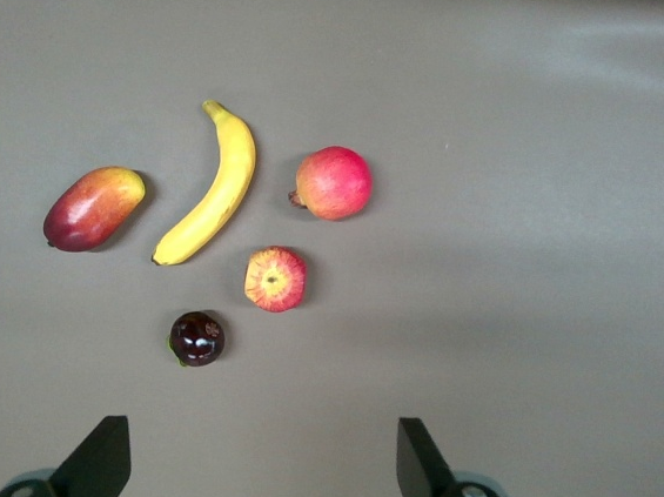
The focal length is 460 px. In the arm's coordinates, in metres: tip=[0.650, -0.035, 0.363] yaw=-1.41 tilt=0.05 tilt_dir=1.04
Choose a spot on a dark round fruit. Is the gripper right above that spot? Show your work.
Dark round fruit: pixel (198, 335)
Spot straight below the gripper: (296, 305)
Gap right in the picture ~ -0.104 m
Gap up in the picture ~ -0.025 m
Picture right, in the arm's axes = (cos(yaw), sin(yaw)) = (cos(-1.41), sin(-1.41)) = (0.160, -0.987)
Picture up, in the arm's axes = (-sin(yaw), cos(yaw)) = (0.987, 0.160)
Move = gap right * picture right + gap up * picture up = -0.104 * (0.160, -0.987) + (-0.025) * (0.987, 0.160) = (-0.041, 0.099) m
Target = tip + move = (0.650, -0.035) + (-0.041, 0.099) = (0.609, 0.064) m
Distance to move = sqrt((-0.041)**2 + 0.099**2) = 0.107 m
Lined up (within 0.02 m)? 0.107 >= 0.02, so no
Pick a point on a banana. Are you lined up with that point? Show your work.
Banana: pixel (198, 228)
Spot straight below the gripper: (296, 305)
Gap right in the picture ~ -0.102 m
Gap up in the picture ~ 0.089 m
Picture right, in the arm's axes = (cos(yaw), sin(yaw)) = (cos(-1.41), sin(-1.41)) = (0.160, -0.987)
Picture up, in the arm's axes = (-sin(yaw), cos(yaw)) = (0.987, 0.160)
Move = gap right * picture right + gap up * picture up = -0.102 * (0.160, -0.987) + 0.089 * (0.987, 0.160) = (0.072, 0.115) m
Target = tip + move = (0.650, -0.035) + (0.072, 0.115) = (0.722, 0.080) m
Distance to move = sqrt(0.072**2 + 0.115**2) = 0.136 m
Lined up (within 0.02 m)? 0.136 >= 0.02, so no
